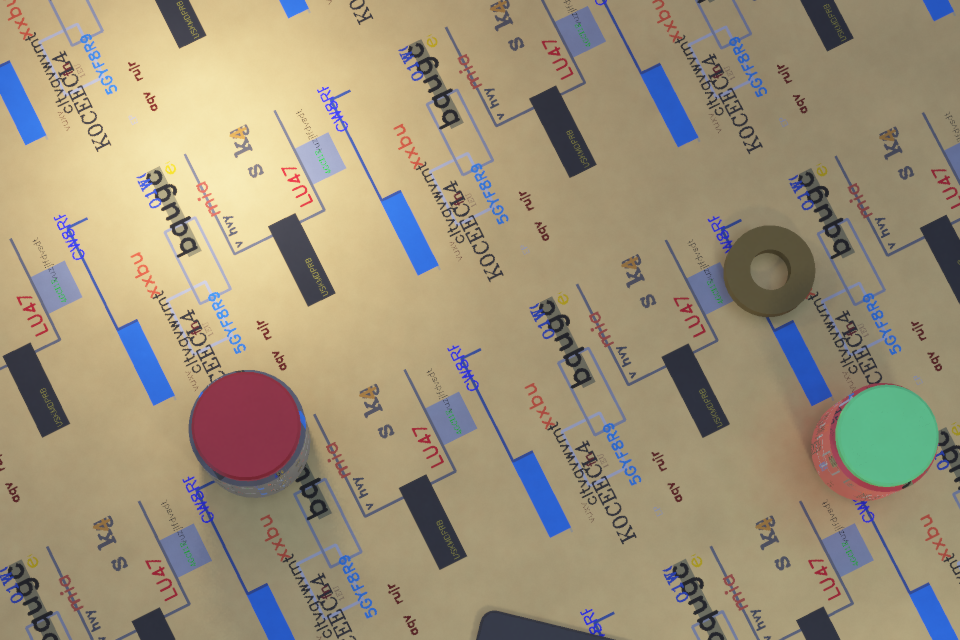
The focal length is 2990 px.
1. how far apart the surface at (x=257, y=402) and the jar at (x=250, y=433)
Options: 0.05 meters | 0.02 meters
0.02 meters
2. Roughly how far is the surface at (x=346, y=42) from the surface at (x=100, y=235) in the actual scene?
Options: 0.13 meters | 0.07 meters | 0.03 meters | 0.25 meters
0.25 meters
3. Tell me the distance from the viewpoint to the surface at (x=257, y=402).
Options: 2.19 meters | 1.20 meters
2.19 meters
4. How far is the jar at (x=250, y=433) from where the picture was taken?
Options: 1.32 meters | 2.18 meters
2.18 meters
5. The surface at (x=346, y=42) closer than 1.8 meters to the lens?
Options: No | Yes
No
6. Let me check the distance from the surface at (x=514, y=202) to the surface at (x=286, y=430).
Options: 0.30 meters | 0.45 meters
0.30 meters
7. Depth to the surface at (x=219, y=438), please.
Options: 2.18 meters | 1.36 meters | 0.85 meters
2.18 meters
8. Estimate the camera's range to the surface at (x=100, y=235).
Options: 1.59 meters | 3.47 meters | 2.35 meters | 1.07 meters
2.35 meters
